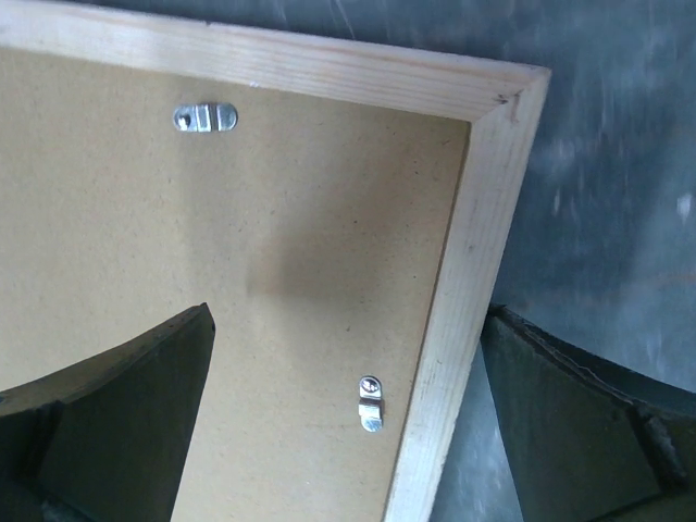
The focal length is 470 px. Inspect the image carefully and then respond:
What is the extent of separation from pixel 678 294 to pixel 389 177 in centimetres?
9.2

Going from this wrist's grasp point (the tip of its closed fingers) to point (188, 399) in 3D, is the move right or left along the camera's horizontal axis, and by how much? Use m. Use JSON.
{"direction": "left", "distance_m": 0.042}

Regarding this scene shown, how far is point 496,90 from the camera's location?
12.5 cm

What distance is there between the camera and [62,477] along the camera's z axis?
0.072 m

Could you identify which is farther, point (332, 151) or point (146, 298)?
point (146, 298)

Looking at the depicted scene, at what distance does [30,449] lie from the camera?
0.065 m

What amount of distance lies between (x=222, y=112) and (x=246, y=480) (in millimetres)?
148

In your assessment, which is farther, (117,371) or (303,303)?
(303,303)

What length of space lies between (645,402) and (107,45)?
0.561 feet

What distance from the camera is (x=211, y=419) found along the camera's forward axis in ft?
0.626

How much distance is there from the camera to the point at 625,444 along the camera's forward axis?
70mm

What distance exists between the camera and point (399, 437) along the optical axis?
0.574 feet

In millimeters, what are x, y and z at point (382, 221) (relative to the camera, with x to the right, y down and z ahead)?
(11, -13, 149)

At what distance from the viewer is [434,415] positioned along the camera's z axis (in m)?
0.164

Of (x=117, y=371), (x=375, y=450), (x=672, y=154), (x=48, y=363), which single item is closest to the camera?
(x=117, y=371)

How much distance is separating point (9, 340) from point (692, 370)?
263 mm

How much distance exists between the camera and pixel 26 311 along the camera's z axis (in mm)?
197

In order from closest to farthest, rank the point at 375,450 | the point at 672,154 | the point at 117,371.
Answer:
the point at 117,371 < the point at 672,154 < the point at 375,450

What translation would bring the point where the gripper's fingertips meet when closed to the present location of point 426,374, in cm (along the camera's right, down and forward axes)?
(2.8, 2.1, 1.0)

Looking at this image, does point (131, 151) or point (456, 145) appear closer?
point (456, 145)

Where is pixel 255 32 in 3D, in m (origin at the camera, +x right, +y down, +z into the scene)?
(-0.027, -0.067, 0.136)

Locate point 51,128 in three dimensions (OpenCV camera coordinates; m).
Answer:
(-0.105, -0.047, 0.165)

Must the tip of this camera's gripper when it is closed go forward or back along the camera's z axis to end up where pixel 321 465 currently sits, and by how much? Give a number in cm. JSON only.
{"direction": "forward", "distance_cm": 3.8}

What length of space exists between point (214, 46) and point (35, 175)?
89 mm

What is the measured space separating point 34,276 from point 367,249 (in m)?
0.139

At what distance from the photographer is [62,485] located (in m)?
0.072

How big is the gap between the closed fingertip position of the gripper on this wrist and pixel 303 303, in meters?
0.021
